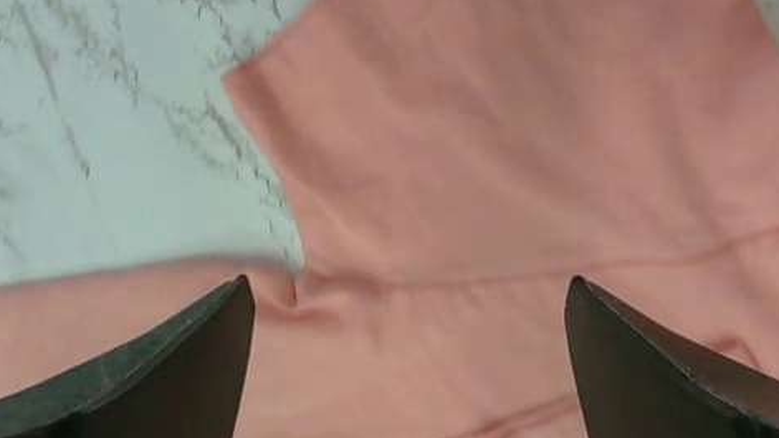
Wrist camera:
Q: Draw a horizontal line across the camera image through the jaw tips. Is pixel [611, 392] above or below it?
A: below
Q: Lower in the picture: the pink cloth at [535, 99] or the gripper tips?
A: the gripper tips
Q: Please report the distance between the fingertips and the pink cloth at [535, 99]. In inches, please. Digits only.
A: 4.9
